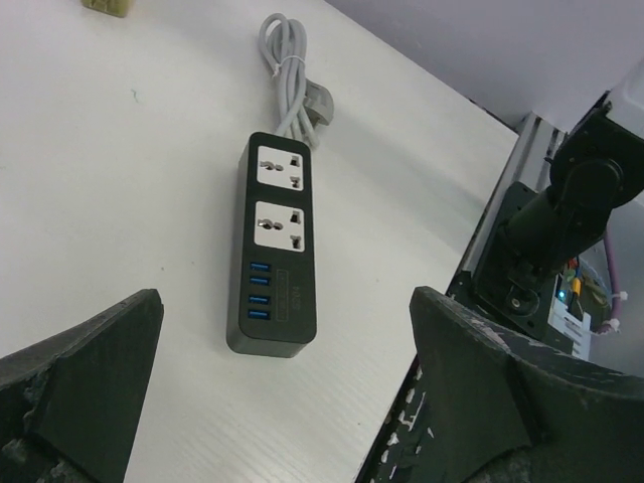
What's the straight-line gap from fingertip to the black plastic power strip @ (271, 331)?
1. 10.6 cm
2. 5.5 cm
1
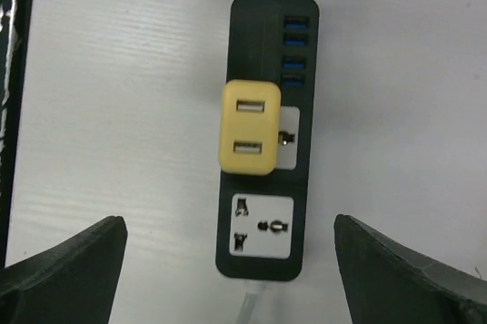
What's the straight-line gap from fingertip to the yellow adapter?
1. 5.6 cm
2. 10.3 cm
1
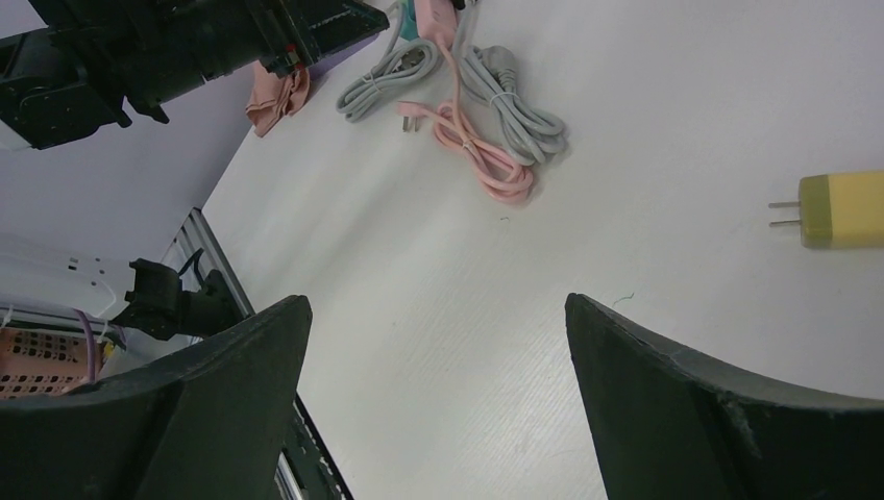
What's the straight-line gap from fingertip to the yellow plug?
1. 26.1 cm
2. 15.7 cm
1
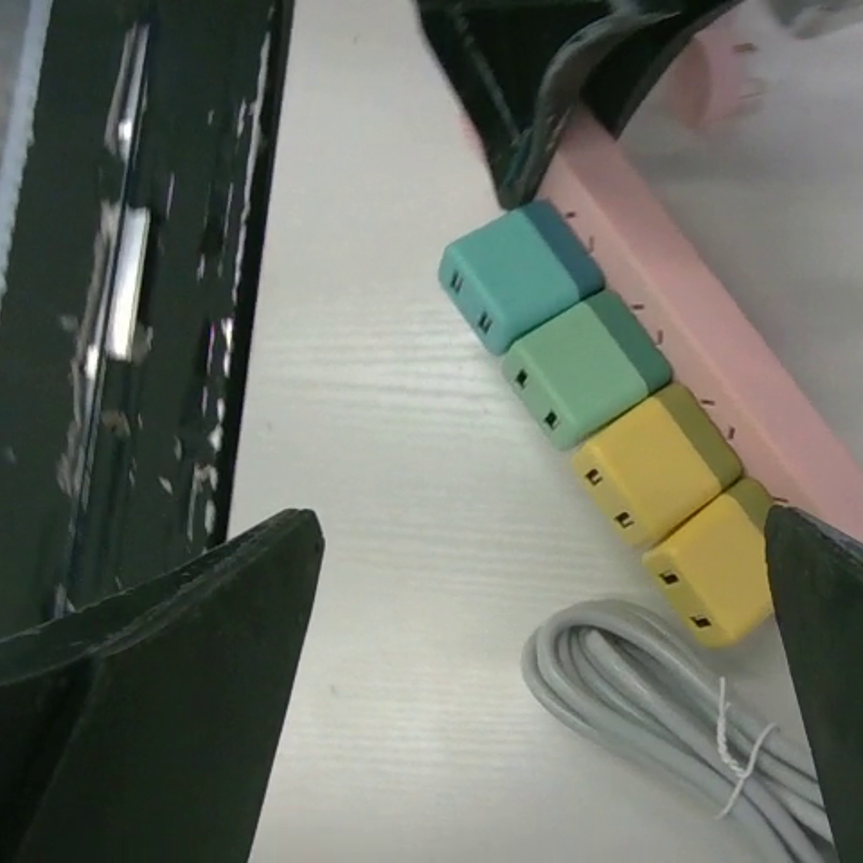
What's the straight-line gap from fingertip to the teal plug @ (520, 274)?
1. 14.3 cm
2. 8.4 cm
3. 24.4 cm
1
